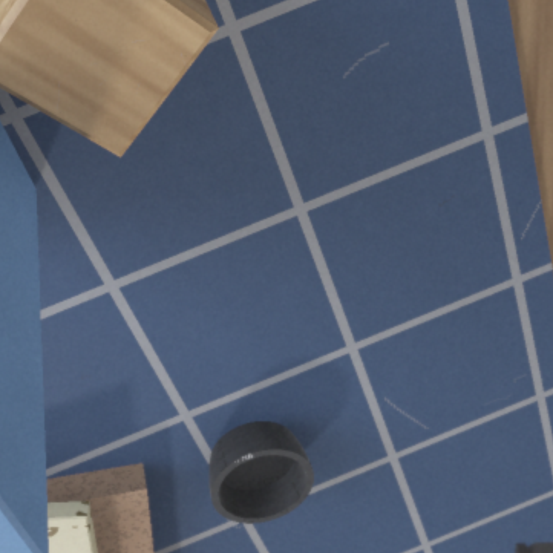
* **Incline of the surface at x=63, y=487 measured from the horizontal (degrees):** 90 deg
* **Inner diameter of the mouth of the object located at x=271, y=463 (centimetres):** 2.8 centimetres
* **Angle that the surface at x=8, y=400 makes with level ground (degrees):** 90 deg
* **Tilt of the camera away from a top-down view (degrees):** 38 deg
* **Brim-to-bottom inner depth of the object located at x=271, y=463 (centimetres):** 1.1 centimetres
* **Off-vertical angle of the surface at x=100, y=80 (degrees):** 90 deg
